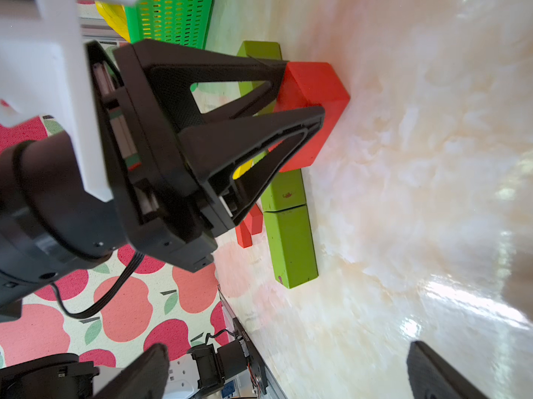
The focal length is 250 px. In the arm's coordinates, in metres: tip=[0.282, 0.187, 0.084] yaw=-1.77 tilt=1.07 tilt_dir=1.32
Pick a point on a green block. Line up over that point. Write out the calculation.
Green block: at (286, 223)
Where the gripper would land: (420, 289)
Error right in the image: about -0.103 m
Error up in the image: about -0.002 m
Image right, in the arm's axes = (cos(yaw), sin(yaw)) = (cos(-1.77), sin(-1.77)) = (-0.198, -0.980)
Image up, in the arm's axes = (-sin(yaw), cos(yaw)) = (0.980, -0.198)
Move = error right * image right + error up * image up = -0.103 * (-0.198, -0.980) + (-0.002) * (0.980, -0.198) = (0.018, 0.101) m
Goal = tip + move = (0.282, 0.187) + (0.018, 0.101) = (0.300, 0.288) m
Length of the move = sqrt(0.018^2 + 0.101^2) = 0.103 m
Already lined up (within 0.02 m)? 0.103 >= 0.02, so no
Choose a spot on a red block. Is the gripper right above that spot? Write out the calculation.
Red block: at (311, 86)
Where the gripper would land: (420, 289)
Error right in the image: about -0.069 m
Error up in the image: about 0.090 m
Image right, in the arm's axes = (cos(yaw), sin(yaw)) = (cos(-1.77), sin(-1.77)) = (-0.198, -0.980)
Image up, in the arm's axes = (-sin(yaw), cos(yaw)) = (0.980, -0.198)
Move = error right * image right + error up * image up = -0.069 * (-0.198, -0.980) + 0.090 * (0.980, -0.198) = (0.102, 0.050) m
Goal = tip + move = (0.282, 0.187) + (0.102, 0.050) = (0.384, 0.237) m
Length of the move = sqrt(0.102^2 + 0.050^2) = 0.114 m
Lined up (within 0.02 m)? 0.114 >= 0.02, so no
